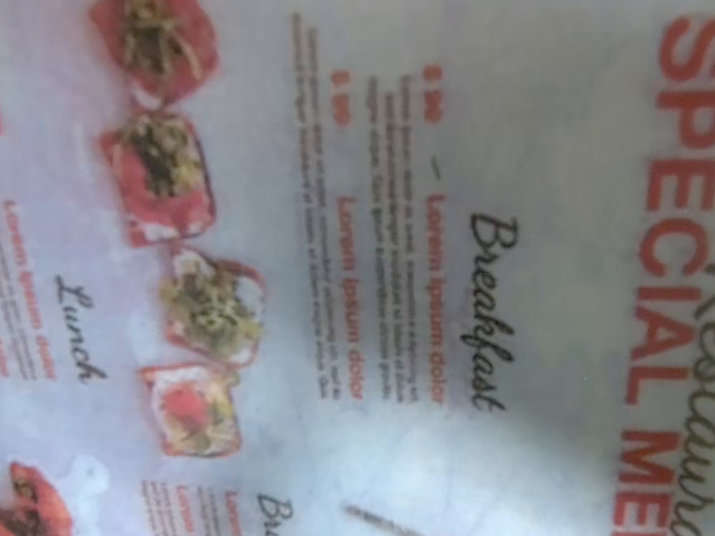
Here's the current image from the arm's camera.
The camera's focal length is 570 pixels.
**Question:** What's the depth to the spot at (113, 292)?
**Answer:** 9.7 cm or so.

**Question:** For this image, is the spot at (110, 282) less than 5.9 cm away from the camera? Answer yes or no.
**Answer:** No

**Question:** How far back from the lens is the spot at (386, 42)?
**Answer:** It's 7.5 cm away.

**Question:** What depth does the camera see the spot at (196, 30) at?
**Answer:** Close to 8.2 cm.

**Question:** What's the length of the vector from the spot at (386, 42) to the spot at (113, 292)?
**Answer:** My estimate is 5.6 cm.

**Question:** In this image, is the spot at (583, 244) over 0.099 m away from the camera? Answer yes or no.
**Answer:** No

